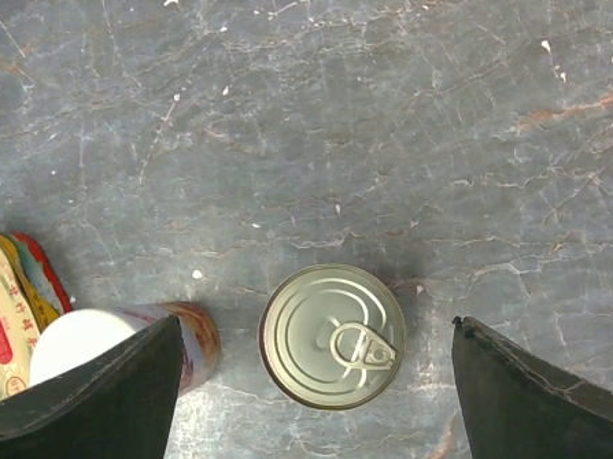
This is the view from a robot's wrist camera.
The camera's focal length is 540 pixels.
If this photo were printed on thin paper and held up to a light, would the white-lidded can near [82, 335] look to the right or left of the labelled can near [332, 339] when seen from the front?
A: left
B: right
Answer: A
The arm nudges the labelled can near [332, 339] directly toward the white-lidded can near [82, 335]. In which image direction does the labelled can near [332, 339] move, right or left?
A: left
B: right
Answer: A
